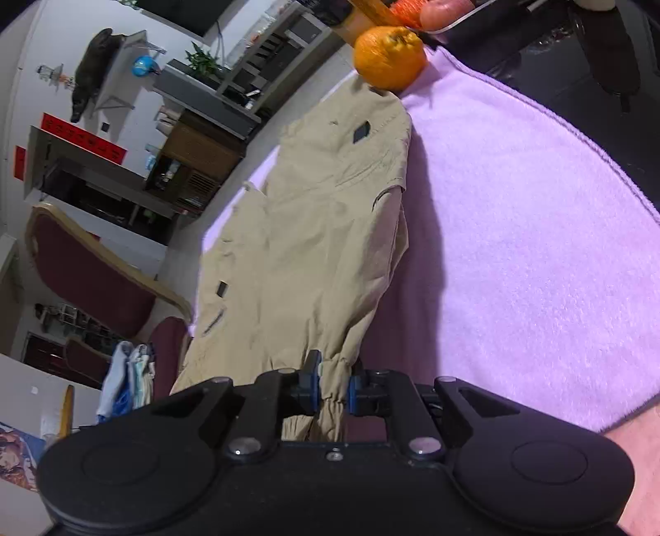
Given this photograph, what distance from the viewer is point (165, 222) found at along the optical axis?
3803mm

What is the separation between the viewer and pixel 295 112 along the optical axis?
5.654 ft

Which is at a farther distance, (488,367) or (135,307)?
(135,307)

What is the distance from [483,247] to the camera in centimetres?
21.2

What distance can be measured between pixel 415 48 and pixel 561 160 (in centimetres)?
24.3

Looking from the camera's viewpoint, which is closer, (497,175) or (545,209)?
(545,209)

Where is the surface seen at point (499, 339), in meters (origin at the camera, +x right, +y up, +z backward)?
(0.109, -0.036, -0.182)

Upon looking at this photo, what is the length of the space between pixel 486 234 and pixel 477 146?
9.4 cm

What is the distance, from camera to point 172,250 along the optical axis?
3115mm

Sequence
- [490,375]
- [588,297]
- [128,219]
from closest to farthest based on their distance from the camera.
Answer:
[588,297], [490,375], [128,219]

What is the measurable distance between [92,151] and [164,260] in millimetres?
1608

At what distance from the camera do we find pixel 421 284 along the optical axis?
0.792 ft

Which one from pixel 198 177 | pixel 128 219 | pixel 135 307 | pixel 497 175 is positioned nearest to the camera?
pixel 497 175

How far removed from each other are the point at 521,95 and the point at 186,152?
2.401m

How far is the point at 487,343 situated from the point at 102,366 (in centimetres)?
280.0

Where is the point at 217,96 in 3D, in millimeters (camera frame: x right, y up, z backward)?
(-895, 1419, -1865)

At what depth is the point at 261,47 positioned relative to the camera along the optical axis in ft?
5.537

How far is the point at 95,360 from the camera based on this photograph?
191.1cm

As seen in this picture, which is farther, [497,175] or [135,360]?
[135,360]

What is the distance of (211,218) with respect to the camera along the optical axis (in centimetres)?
221.6

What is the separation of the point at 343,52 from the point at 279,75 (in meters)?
0.515

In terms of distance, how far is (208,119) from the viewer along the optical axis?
2.002 meters

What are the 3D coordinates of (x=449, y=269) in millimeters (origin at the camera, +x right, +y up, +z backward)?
(89, 12, -228)
